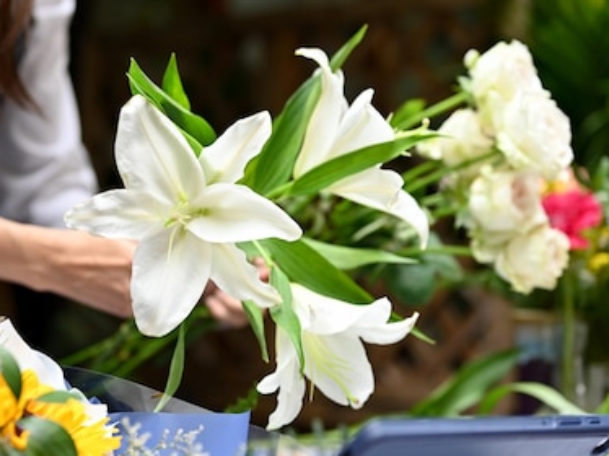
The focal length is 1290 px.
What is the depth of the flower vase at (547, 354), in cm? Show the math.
Endpoints: (514, 309), (582, 404)
Physical size ≈ 13.0 cm
Apparent size = √((582 − 514)² + (404 − 309)²) = 117 px
Distance = focal length × physical size / apparent size = 1290 × 13.0 / 117 = 143.3 cm
